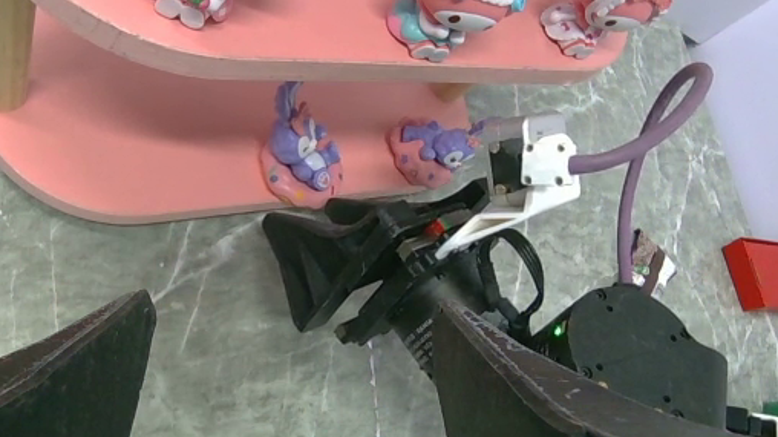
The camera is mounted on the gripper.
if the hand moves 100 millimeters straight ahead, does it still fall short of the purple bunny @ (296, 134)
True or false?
true
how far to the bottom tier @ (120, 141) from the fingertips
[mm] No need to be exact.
Distance from the fingertips to the bottom tier @ (120, 141): 271 millimeters.
